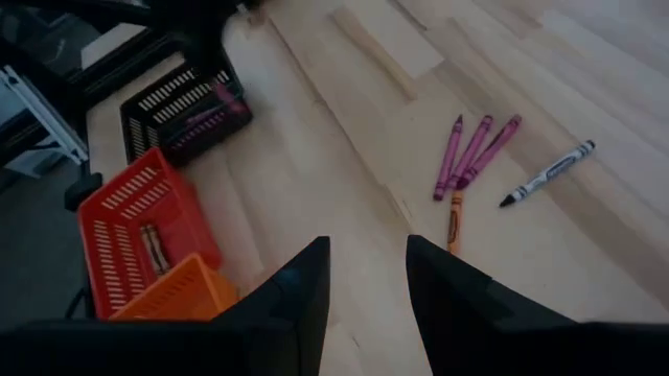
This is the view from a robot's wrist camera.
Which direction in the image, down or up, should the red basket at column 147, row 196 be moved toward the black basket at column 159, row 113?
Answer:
up
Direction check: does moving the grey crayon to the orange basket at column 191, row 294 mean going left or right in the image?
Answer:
left
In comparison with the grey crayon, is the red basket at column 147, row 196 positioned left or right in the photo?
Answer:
left
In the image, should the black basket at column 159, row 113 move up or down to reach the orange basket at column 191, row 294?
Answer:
down
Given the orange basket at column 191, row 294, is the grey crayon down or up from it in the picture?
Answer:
up
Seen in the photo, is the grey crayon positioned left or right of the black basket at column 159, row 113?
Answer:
right
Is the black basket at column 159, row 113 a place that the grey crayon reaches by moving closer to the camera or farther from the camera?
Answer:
farther
